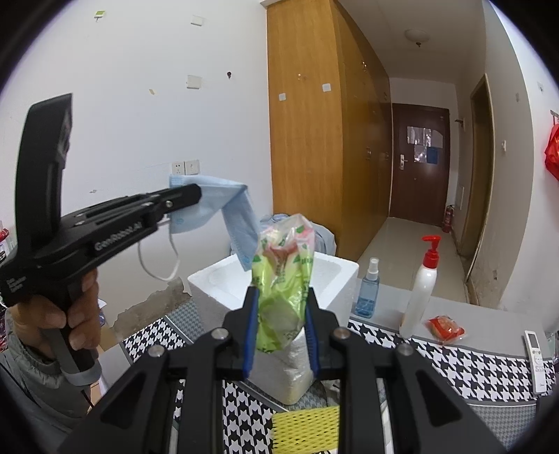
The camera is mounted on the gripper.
Quick check: how far is point (140,90) from point (322,323)? Measure in meters.

1.213

Estimate the distance from the camera to point (376,262). Measure in meters.

0.369

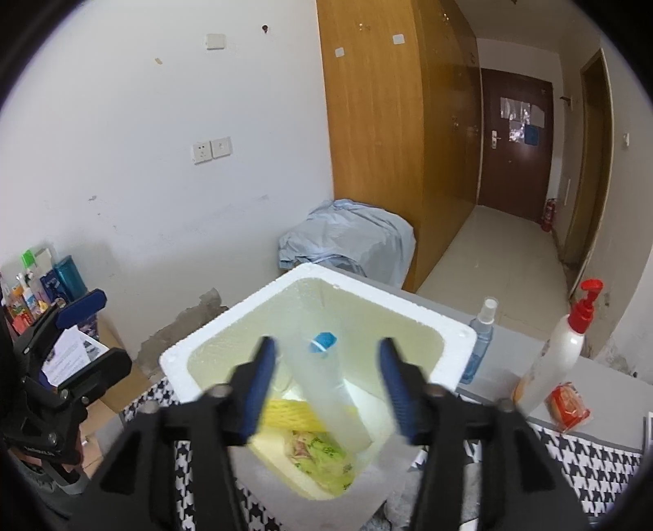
Quick check: how far is point (488,93) from point (250,377)? Measure in meters.

3.841

Estimate the distance from the camera to point (250,377). Measure in meters.

0.085

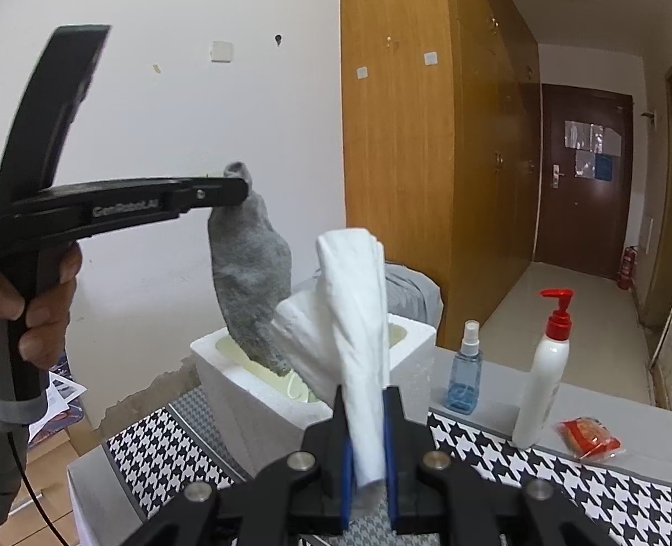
Quick check: how far is point (395,193) from point (632,227)? Measure in meters.

2.921

Estimate the distance from the camera to point (559,252). Measure in meters.

3.135

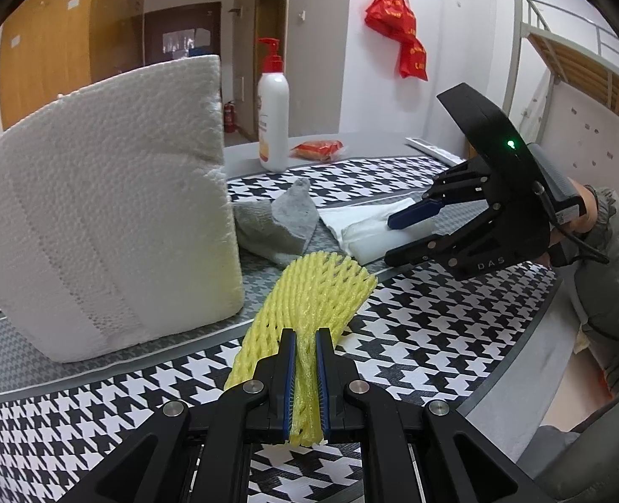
Quick check: how far is point (106,388) from point (403,358)? Measure in meters.

0.208

Estimate the distance from the camera to point (403,358). Measure in meters.

0.157

